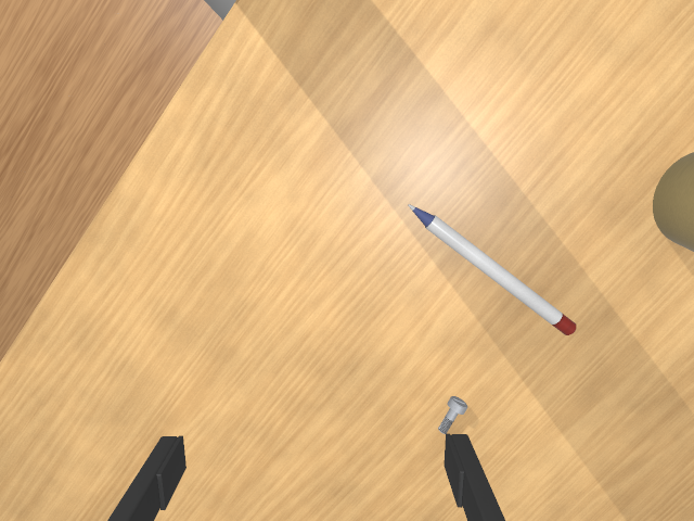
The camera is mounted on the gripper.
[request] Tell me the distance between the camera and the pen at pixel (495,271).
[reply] 0.250 metres
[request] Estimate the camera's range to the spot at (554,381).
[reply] 0.274 metres
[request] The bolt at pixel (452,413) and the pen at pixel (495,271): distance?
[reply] 0.090 metres
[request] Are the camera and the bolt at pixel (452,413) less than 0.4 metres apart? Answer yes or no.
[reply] yes
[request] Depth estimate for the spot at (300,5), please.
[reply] 0.228 metres
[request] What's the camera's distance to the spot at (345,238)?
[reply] 0.255 metres
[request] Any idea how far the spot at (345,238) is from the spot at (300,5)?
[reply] 0.122 metres
